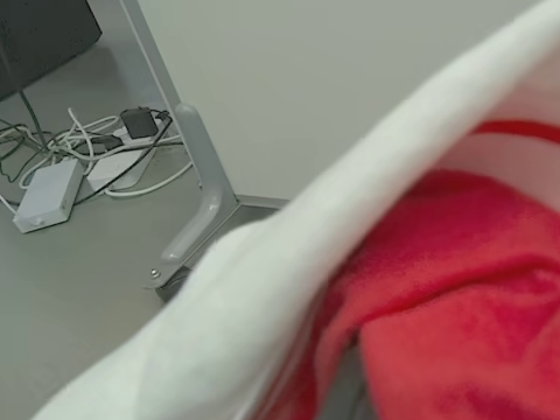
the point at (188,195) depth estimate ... 48.6 in
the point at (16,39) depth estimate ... 79.1 in
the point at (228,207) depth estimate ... 40.3 in
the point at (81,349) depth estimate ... 37.4 in
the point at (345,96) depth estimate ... 30.1 in
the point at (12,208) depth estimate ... 54.5 in
